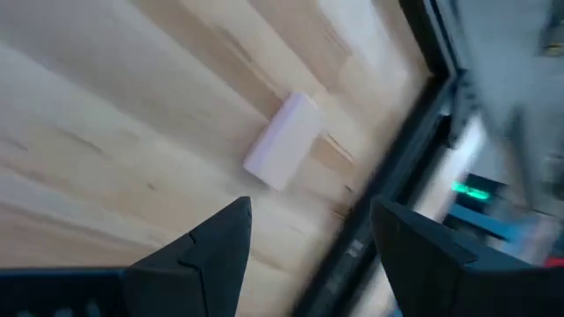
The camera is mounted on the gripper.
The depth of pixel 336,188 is 26.4 cm.
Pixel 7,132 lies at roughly 12.3 cm from the camera.
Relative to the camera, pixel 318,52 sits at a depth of 20.9 cm.
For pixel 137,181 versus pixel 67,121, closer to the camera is pixel 67,121.
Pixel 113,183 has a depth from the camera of 15.4 cm.
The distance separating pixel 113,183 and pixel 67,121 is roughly 3.8 cm.
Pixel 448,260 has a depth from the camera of 6.2 cm.
